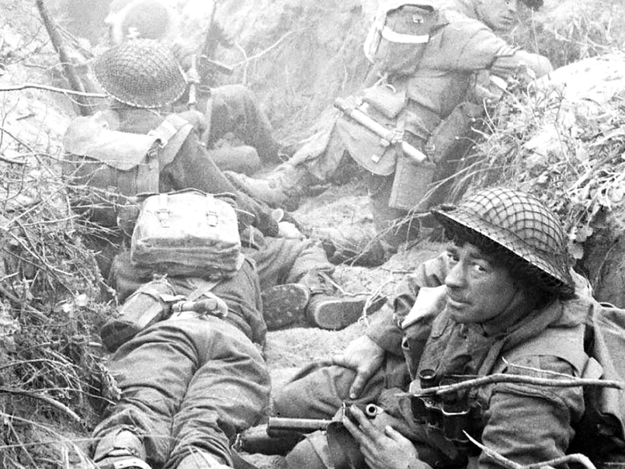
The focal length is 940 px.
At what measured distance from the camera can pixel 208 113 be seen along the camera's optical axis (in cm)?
781

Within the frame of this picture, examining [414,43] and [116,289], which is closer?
[116,289]

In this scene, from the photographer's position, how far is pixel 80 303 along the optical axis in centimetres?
409

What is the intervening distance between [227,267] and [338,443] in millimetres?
1829

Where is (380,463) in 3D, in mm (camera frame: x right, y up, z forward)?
(238, -805, 3310)

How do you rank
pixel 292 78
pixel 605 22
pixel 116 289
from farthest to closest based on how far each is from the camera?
pixel 292 78 > pixel 605 22 > pixel 116 289

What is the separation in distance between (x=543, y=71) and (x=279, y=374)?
2.91 metres

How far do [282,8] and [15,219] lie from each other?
19.7ft

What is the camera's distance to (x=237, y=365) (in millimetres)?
4566

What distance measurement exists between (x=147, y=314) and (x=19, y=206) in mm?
999

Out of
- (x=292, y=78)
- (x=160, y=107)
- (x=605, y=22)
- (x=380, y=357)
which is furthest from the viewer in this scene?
(x=292, y=78)

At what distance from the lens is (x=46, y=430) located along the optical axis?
3106 millimetres

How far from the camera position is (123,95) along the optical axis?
609cm

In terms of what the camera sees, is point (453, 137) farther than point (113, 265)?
Yes

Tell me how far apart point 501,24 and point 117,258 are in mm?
3575

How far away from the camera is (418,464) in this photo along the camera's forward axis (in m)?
3.24

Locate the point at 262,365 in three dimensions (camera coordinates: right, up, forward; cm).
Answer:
(-25, -65, 471)

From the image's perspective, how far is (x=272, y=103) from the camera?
9213 millimetres

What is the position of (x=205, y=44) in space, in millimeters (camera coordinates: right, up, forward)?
(-1019, 1805, 9011)

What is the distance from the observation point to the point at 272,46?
915 centimetres

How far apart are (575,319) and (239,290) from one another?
2.31m

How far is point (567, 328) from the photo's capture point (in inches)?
128

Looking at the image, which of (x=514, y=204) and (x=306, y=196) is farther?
(x=306, y=196)
